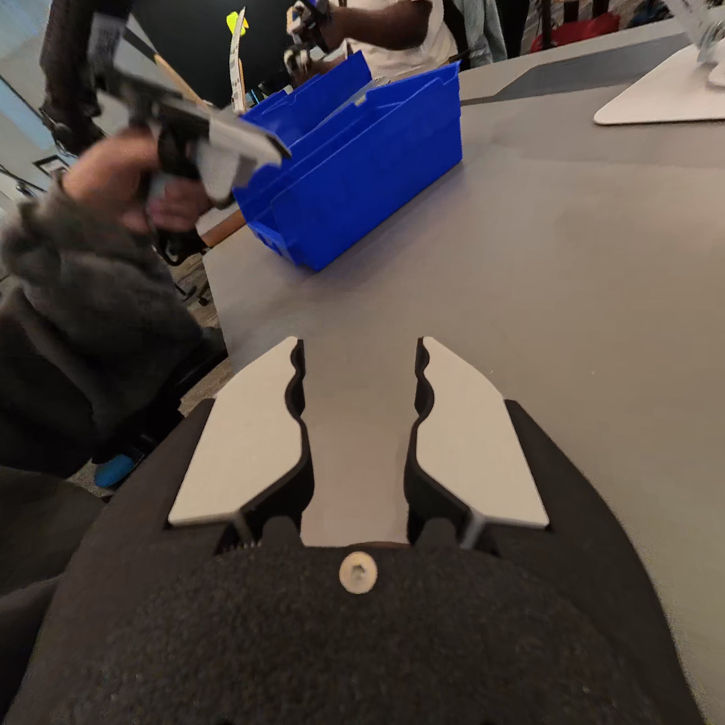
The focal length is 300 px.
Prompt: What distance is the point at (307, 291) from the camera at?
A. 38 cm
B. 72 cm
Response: A

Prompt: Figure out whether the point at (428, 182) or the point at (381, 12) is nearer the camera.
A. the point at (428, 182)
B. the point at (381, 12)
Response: A

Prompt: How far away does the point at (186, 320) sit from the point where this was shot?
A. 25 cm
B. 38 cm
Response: B

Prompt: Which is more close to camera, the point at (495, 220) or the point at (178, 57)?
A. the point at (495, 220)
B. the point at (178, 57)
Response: A

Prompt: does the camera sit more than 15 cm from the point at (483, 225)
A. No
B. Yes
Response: B

